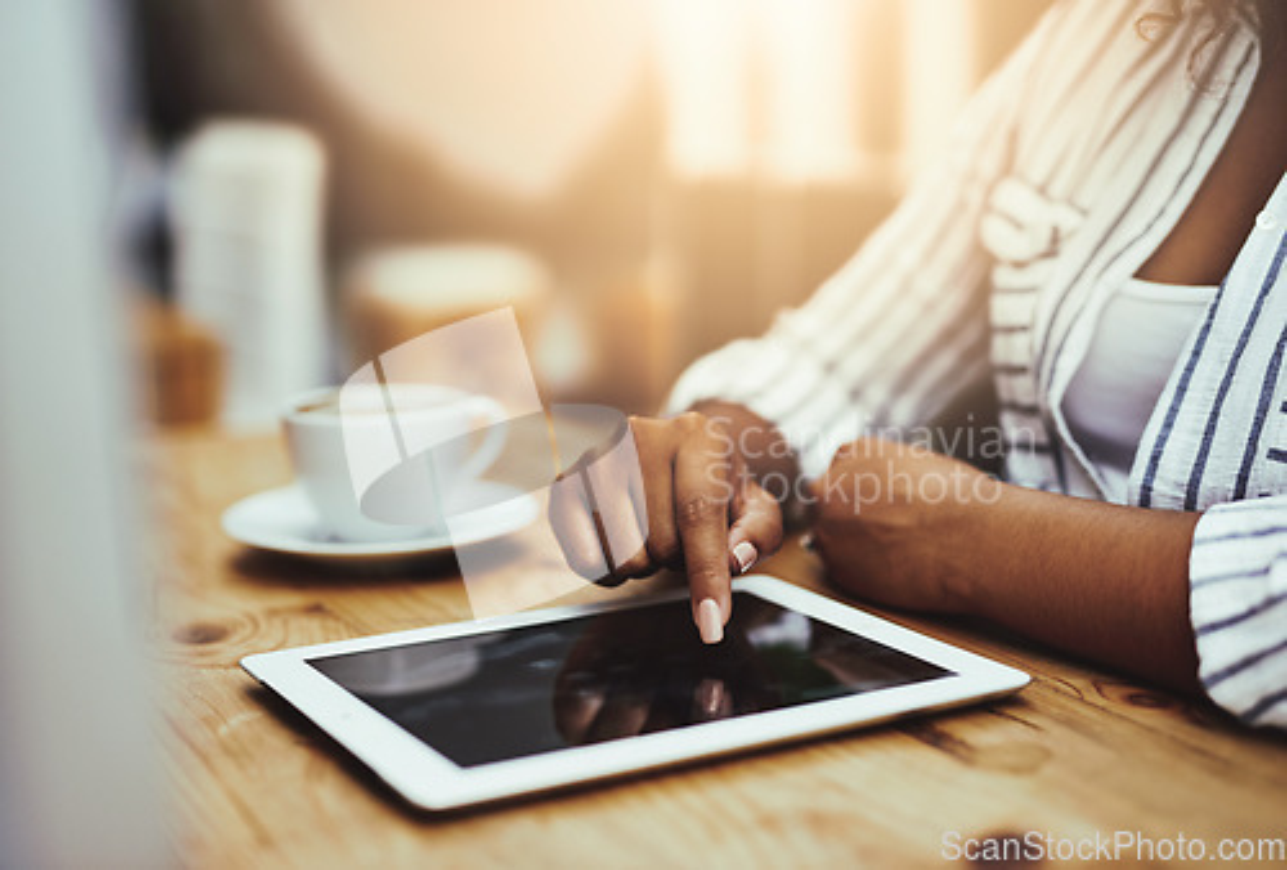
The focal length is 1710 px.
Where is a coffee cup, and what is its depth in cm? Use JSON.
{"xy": [389, 454], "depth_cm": 81.3}
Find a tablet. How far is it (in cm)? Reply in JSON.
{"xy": [613, 685], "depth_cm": 62.6}
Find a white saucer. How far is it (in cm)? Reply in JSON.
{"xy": [312, 541], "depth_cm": 84.1}
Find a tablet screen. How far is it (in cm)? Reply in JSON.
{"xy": [613, 675], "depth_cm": 63.7}
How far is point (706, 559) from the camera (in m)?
0.71
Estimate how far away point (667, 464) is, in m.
0.78
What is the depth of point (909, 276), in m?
1.05
